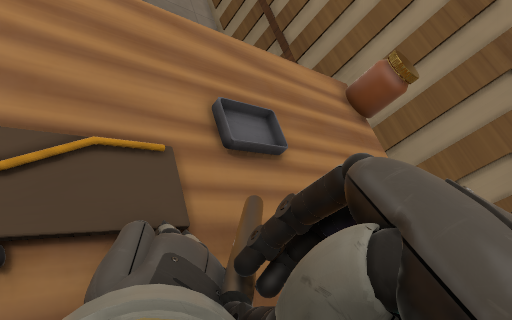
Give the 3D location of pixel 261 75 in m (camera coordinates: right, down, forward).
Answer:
(0.008, -0.128, 0.507)

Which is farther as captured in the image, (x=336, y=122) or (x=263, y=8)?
(x=263, y=8)

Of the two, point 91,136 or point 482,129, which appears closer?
point 91,136

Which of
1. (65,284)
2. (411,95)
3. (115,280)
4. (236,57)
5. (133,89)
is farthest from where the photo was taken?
(411,95)

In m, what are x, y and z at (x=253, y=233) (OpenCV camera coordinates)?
(-0.001, 0.034, 0.154)

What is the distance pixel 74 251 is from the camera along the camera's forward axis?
219mm

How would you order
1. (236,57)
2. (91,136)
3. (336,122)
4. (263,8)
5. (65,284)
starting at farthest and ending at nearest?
(263,8)
(336,122)
(236,57)
(91,136)
(65,284)

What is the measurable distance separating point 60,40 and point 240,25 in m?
1.707

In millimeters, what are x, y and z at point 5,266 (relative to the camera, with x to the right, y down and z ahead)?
(-145, 61, 192)

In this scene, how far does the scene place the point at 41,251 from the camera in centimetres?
20.7

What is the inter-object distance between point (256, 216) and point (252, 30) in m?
1.745

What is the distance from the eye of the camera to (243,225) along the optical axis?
216 millimetres

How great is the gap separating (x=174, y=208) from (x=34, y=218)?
9.7 centimetres

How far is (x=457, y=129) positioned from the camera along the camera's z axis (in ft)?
3.347

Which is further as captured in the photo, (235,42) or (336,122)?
(336,122)

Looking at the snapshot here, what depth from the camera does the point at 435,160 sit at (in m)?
1.051

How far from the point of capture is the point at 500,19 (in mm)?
959

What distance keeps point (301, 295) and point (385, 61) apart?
0.630m

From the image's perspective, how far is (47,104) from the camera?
26.4 centimetres

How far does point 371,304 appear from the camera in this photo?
0.070m

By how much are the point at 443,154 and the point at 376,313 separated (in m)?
1.114

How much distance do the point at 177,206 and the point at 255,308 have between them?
176 mm

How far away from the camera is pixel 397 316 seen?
7.3 centimetres
